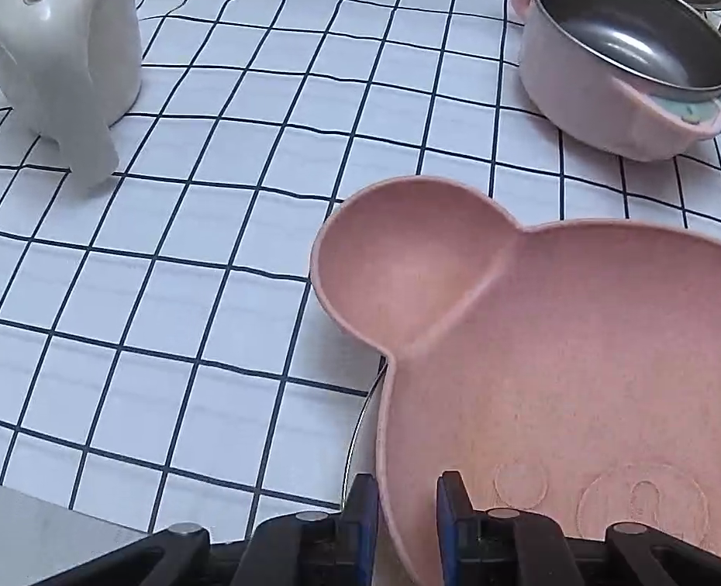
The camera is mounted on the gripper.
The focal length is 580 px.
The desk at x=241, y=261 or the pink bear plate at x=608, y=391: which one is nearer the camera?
I'd say the pink bear plate.

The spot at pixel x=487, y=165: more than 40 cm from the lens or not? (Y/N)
N

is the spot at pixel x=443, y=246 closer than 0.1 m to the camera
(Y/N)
N

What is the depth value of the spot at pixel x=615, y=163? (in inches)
The camera is 12.1 in from the spot at pixel x=615, y=163.

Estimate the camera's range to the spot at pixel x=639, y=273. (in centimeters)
Estimated at 20.0 cm.

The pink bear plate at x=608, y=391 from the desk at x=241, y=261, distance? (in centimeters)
Roughly 16.6 cm.

